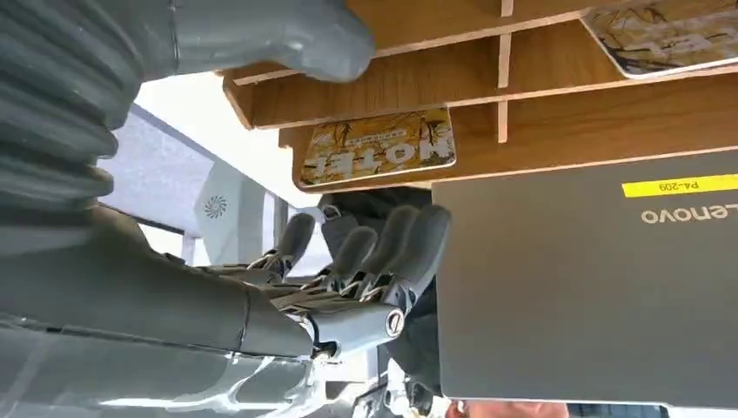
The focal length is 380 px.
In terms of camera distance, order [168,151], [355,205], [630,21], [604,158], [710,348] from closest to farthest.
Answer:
1. [630,21]
2. [604,158]
3. [710,348]
4. [355,205]
5. [168,151]

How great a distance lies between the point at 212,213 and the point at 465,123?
1434 millimetres

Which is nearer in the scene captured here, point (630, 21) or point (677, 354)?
point (630, 21)

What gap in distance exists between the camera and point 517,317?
0.849 ft

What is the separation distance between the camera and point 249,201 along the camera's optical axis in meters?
1.47

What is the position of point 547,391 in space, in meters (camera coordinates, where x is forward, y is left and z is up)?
(0.233, -0.111, -0.112)

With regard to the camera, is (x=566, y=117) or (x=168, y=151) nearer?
(x=566, y=117)

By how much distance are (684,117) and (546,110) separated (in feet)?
0.16

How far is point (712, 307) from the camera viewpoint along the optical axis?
0.23 metres

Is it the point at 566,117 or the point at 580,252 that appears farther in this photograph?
the point at 580,252

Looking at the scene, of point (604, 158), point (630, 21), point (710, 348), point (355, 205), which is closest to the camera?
point (630, 21)

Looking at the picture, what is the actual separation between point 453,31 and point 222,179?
1470mm

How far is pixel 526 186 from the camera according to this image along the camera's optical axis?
30.3cm

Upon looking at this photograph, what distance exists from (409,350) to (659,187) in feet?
1.30

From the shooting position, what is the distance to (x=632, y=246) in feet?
0.86

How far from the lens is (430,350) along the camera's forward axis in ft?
1.81

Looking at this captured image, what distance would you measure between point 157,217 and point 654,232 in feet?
12.21

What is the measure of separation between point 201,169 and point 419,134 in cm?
252.1

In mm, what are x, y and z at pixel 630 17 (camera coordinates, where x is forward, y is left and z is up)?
(103, -72, 54)

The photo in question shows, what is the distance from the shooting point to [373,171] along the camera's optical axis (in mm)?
126

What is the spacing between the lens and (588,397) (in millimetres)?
227

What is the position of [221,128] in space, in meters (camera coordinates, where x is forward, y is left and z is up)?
(0.404, 0.159, 0.090)

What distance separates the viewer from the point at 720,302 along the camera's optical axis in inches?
9.21
